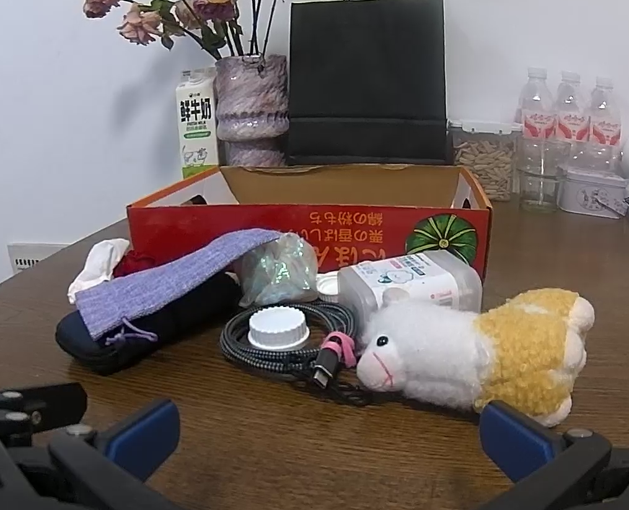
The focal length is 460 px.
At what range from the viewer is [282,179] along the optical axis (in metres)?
0.61

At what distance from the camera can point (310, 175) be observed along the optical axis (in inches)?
23.83

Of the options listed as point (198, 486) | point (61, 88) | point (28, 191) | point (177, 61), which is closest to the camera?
point (198, 486)

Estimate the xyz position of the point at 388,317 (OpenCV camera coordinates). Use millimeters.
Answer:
(40, 34, 248)

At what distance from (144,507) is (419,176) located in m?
0.56

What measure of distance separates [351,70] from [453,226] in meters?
0.44

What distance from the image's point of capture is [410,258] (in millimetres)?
329

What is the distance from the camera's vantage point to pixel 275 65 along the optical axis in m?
0.74

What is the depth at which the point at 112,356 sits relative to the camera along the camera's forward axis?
10.68 inches

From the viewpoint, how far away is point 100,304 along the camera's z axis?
0.29m

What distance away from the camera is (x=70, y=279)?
1.491 feet

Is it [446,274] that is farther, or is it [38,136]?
[38,136]

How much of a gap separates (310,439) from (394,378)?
0.05m

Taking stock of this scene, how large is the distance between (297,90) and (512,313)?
2.006 feet

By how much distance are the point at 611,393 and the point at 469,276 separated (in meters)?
0.12

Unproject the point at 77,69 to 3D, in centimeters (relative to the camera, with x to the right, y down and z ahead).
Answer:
(-58.4, -46.9, 96.5)

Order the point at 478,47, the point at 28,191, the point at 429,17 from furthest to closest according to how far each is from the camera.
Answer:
1. the point at 28,191
2. the point at 478,47
3. the point at 429,17

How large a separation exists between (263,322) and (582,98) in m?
0.70

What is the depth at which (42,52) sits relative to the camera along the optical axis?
3.212 ft

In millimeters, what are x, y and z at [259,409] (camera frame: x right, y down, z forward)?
(-31, 85, 244)

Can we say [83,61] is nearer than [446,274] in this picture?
No

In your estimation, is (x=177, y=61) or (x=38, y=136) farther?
(x=38, y=136)

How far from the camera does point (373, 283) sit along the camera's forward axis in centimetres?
29.4
